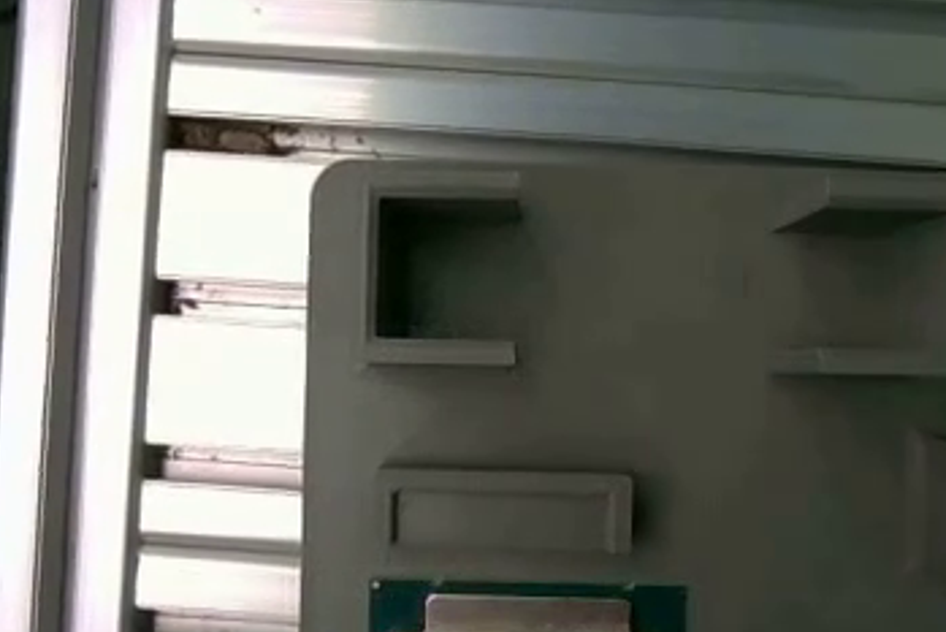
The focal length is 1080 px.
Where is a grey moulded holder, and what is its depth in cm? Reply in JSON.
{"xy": [890, 248], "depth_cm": 24.3}
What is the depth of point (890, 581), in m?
0.25
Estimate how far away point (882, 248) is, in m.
0.25
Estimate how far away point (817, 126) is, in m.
0.26
